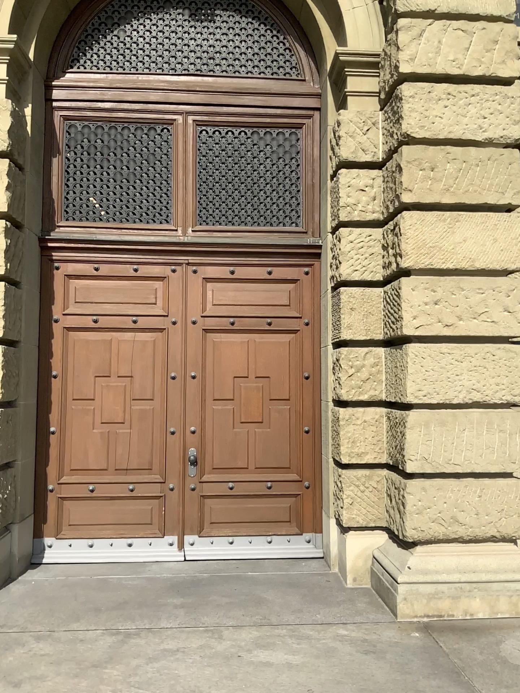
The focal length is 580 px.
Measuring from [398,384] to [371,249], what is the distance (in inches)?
45.1

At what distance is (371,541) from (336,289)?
2.08m

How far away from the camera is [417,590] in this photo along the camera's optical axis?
4.02 meters

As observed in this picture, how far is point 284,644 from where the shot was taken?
11.8 feet

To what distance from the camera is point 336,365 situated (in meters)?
4.89

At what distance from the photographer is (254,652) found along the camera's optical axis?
3463mm

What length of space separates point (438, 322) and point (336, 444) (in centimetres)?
135

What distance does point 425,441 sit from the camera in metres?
4.32

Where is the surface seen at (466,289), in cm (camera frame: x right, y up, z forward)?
(157, 37, 437)

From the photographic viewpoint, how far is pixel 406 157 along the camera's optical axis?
177 inches

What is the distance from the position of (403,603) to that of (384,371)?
1.69 metres

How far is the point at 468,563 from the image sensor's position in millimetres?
4109

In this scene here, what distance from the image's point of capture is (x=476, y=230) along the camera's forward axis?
14.4 ft

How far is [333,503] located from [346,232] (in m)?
2.33

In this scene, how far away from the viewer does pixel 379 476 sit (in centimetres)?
462

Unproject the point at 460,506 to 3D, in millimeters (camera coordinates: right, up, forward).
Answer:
(1483, -1231, 4246)

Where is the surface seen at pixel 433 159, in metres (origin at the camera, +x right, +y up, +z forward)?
(1.35, 1.39, 4.46)
